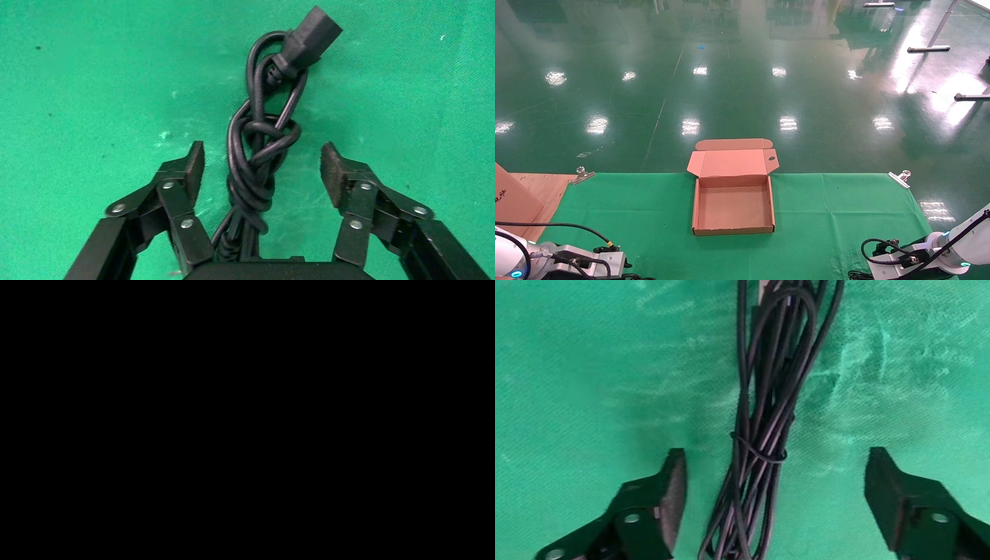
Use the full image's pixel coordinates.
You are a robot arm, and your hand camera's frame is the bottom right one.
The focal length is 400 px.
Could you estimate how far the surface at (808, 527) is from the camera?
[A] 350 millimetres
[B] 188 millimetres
[B]
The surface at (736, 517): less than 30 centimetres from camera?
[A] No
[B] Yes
[B]
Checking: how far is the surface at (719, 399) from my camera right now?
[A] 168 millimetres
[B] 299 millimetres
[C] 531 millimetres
[A]
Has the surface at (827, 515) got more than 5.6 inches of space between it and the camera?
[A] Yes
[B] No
[A]
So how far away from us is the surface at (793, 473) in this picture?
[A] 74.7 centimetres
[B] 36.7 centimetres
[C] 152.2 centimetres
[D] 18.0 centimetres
[D]
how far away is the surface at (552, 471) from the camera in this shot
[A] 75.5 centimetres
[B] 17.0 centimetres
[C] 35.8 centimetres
[B]
